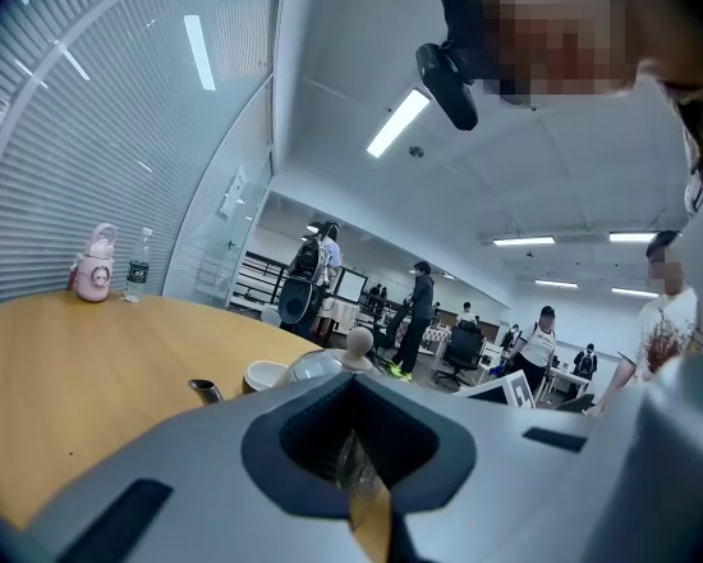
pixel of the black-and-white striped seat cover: not visible
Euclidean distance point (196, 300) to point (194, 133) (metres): 1.46
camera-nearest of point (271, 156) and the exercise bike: exercise bike not visible
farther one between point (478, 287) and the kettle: point (478, 287)
